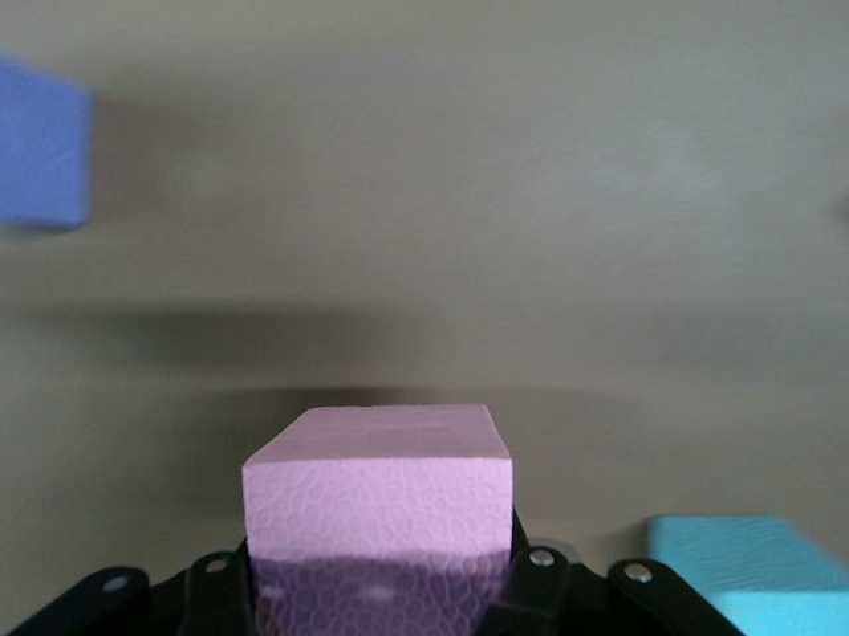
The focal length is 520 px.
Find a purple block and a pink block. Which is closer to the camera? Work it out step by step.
Purple block: pixel (40, 139), depth: about 20.6 cm
Pink block: pixel (378, 464), depth: about 10.6 cm
Comparison: 10.6 < 20.6
Closer: pink block
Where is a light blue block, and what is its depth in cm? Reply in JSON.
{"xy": [750, 574], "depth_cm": 20.6}
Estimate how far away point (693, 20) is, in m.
0.22
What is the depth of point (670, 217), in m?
0.23
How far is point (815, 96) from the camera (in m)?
0.22
